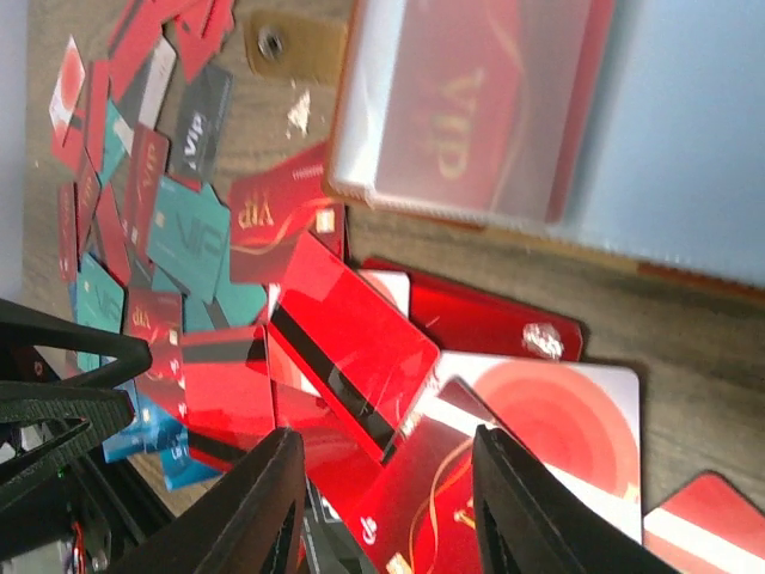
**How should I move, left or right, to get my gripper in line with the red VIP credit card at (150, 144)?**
Left

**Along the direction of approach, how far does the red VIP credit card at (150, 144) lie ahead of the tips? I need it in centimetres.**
Approximately 24.5 centimetres

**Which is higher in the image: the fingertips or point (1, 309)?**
Point (1, 309)

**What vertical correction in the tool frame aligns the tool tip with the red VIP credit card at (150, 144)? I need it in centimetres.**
2.7 centimetres up

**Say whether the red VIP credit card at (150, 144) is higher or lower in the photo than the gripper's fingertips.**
Higher

